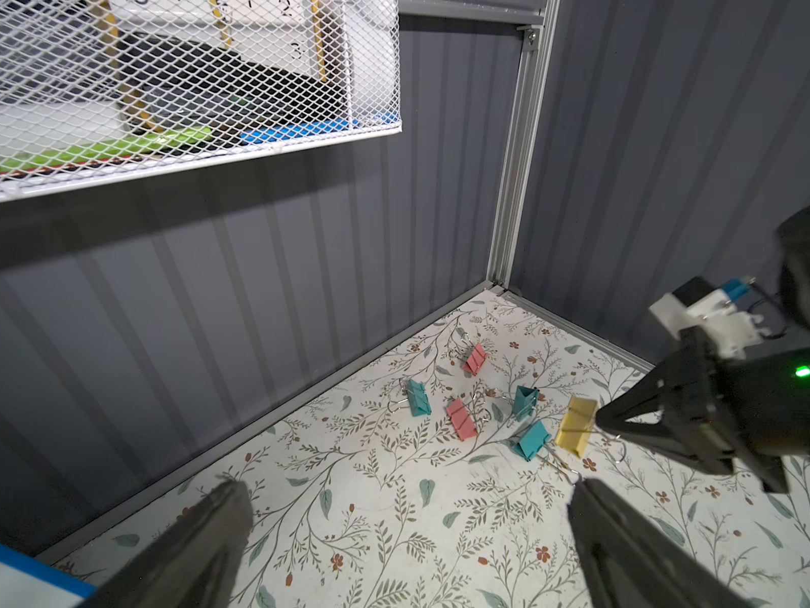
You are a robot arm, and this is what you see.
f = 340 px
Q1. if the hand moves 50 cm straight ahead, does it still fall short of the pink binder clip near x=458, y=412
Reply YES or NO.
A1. NO.

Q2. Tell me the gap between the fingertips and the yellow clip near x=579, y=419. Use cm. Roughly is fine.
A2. The yellow clip near x=579, y=419 is 30 cm away.

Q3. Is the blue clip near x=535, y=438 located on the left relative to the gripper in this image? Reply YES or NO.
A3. NO.

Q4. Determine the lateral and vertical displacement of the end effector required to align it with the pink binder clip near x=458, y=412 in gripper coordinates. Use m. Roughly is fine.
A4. To center the pink binder clip near x=458, y=412 on the tool axis, the gripper moves 0.07 m right and 0.26 m down.

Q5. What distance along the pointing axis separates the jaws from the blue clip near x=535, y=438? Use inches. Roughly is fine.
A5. The blue clip near x=535, y=438 is 10 in ahead.

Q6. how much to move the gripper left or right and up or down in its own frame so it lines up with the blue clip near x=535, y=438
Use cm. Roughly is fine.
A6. To center the blue clip near x=535, y=438 on the tool axis, the gripper moves 17 cm right and 26 cm down.

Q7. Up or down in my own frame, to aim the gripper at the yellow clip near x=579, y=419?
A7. For pointing at the yellow clip near x=579, y=419, the required vertical shift in the gripper frame is down.

